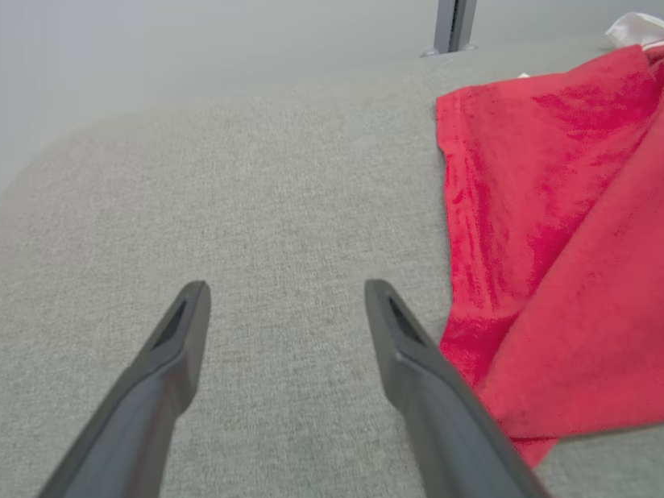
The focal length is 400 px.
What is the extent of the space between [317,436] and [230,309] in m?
0.07

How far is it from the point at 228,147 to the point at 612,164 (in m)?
0.25

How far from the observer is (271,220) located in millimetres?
240

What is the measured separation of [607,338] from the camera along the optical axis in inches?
6.46

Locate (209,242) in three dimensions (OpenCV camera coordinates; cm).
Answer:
(-7.3, -0.3, 23.2)

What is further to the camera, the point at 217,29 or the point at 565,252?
the point at 217,29

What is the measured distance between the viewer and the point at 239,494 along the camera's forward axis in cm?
14.8

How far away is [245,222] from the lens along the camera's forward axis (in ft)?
0.79

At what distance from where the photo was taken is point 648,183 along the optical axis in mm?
199

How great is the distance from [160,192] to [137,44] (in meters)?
0.50

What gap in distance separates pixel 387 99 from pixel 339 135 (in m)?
0.07

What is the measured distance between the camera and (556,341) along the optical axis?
162mm

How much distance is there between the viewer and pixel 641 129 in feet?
0.77

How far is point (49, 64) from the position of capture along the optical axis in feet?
2.01

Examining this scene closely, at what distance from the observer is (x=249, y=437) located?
0.16 m

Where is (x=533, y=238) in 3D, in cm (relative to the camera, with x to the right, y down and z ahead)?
(9.8, -0.5, 20.2)

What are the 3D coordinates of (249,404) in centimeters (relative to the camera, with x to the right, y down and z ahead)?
(-3.5, 6.7, 16.9)

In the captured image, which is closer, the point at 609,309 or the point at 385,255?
the point at 609,309

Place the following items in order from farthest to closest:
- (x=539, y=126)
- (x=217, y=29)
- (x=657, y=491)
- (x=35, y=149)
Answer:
1. (x=35, y=149)
2. (x=217, y=29)
3. (x=539, y=126)
4. (x=657, y=491)

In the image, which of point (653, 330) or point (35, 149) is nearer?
point (653, 330)

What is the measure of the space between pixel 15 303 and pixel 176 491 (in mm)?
156

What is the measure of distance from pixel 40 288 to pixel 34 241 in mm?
55

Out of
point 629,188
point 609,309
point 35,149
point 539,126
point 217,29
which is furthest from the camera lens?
point 35,149
